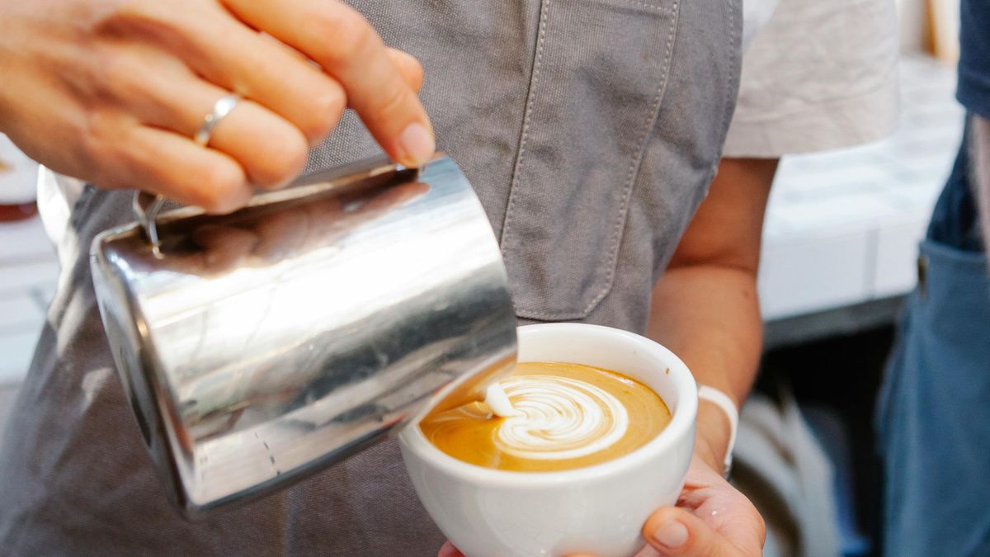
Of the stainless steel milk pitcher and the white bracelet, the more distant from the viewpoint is the white bracelet.
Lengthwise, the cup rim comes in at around 8.0 cm.
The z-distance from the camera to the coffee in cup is 43.5 cm.
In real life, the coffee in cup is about 7.6 cm long.
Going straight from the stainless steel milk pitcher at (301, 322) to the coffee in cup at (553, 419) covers 10.2 cm.
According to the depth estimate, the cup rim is 39.0 cm from the camera.
